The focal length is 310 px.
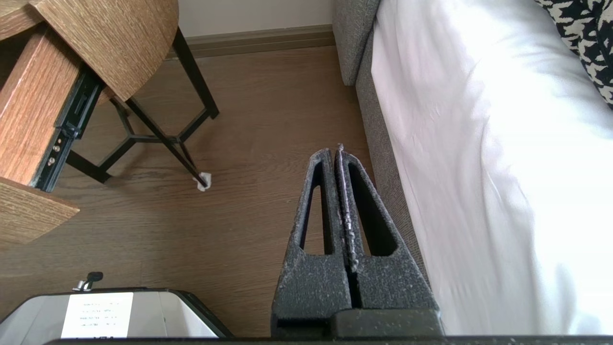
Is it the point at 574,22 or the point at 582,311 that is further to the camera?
the point at 574,22

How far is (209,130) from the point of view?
964 millimetres

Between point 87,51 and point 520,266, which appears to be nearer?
point 520,266

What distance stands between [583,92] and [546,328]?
0.692 ft

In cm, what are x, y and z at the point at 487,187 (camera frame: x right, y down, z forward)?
(18.5, 1.6, 31.2)

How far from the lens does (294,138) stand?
37.14 inches

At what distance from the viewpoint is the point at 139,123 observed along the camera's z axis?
957mm

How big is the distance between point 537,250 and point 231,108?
2.929 feet

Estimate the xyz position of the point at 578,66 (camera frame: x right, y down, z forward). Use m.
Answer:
(0.254, -0.098, 0.283)

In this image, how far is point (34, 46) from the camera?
32.3 cm

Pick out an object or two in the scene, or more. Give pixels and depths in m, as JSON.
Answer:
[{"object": "bed", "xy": [478, 168], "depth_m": 0.324}, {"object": "floor", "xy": [249, 120], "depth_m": 0.972}]

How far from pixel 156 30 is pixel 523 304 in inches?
21.57

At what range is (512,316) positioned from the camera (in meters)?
0.301

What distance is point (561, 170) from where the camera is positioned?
261 millimetres

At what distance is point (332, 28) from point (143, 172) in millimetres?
744

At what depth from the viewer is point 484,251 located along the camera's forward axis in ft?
1.092

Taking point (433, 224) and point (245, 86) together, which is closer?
point (433, 224)

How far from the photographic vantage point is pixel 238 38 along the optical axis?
1043 millimetres
